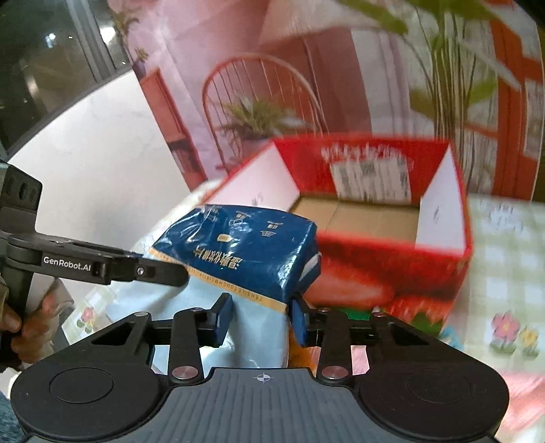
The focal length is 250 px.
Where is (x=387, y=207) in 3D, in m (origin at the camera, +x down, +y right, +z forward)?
(-0.051, 0.208, 0.385)

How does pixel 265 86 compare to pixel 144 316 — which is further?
pixel 265 86

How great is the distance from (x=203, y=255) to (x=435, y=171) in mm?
340

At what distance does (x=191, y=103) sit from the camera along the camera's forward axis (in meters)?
0.735

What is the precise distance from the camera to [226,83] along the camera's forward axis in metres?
0.607

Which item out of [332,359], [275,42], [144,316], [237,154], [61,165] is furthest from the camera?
[61,165]

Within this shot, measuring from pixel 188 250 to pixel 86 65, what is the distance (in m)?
1.362

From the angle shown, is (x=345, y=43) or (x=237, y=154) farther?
(x=237, y=154)

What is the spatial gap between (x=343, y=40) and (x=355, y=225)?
0.366m

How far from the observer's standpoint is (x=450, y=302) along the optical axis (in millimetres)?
169

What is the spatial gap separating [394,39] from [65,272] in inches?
21.85

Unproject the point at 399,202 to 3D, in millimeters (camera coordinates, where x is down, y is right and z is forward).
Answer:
(-58, 222, 366)

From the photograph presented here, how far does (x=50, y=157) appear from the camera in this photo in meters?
0.821

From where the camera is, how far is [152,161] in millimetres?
1092

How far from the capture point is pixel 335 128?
53.1 cm

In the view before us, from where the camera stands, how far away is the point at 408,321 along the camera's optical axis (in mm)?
214

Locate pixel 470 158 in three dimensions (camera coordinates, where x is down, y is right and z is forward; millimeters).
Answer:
(-156, 406, 350)

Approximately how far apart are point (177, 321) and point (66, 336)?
0.523m

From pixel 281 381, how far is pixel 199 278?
0.116 meters

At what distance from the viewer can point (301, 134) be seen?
596mm

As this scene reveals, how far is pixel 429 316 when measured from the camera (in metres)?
0.194

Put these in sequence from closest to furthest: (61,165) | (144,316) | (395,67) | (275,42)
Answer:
(144,316), (395,67), (275,42), (61,165)

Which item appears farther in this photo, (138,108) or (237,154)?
(138,108)
